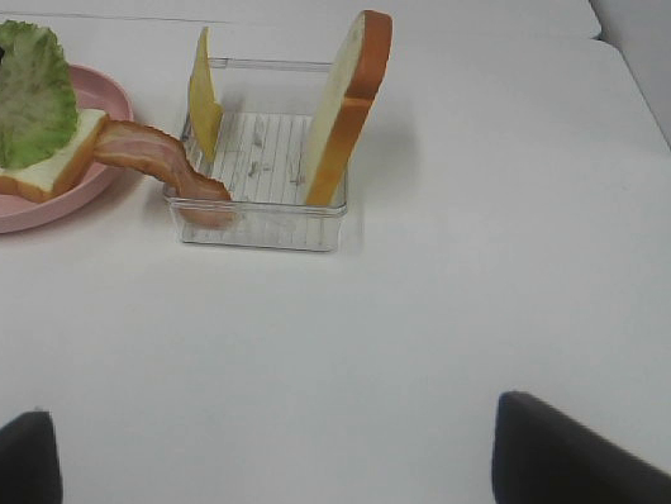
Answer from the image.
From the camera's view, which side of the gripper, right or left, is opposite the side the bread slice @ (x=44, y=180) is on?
right
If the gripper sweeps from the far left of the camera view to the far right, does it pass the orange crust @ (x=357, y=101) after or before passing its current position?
after
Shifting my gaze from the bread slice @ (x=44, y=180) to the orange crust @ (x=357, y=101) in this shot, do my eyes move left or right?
right
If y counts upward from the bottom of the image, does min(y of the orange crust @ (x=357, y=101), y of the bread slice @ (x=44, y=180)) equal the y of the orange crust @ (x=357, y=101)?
no
